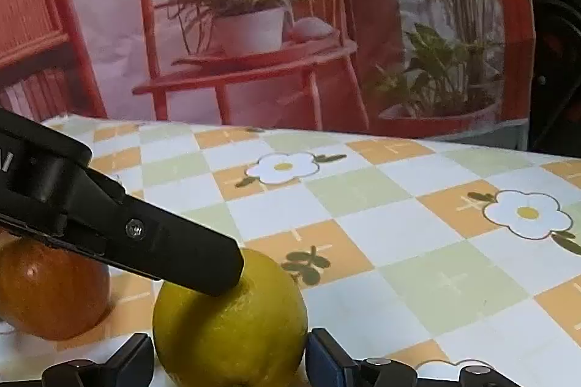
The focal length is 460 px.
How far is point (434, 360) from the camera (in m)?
0.164
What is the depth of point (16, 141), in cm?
8.3
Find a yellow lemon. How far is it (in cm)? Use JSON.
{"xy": [231, 334], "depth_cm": 12.3}
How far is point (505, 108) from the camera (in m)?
0.974
